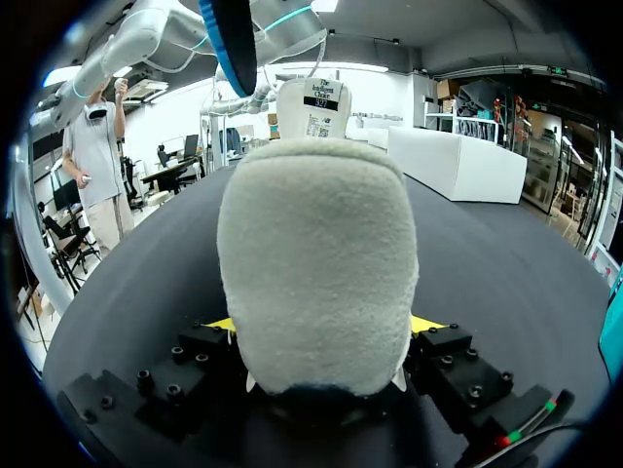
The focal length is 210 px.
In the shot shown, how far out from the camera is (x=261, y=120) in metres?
3.631

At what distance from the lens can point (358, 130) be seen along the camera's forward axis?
7.487 ft

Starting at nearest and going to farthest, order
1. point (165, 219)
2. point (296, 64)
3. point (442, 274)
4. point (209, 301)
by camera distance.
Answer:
point (209, 301) → point (442, 274) → point (165, 219) → point (296, 64)

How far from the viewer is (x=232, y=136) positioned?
292.7cm

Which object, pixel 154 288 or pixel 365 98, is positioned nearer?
pixel 154 288

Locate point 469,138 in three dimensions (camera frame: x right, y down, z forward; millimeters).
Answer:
(282, -198, 292)

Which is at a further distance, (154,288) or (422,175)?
(422,175)

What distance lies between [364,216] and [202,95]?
536.9cm

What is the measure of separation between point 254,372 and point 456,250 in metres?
0.246

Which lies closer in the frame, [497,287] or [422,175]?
[497,287]

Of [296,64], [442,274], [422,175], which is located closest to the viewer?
[442,274]

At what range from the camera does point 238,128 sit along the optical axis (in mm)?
3687

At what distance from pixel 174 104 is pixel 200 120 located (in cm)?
367.9

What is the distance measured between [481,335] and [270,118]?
4445 mm

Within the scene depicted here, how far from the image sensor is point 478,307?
138mm

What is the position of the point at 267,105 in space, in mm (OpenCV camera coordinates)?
(-582, -1324, 1645)

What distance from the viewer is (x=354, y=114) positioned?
10.862ft

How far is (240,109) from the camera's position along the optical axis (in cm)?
138.1

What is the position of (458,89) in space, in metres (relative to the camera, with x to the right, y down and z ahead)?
(2.783, -3.157, 2.706)

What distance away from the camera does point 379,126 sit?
356.7 centimetres

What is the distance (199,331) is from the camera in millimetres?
69

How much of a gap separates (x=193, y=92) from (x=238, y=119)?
5.297ft
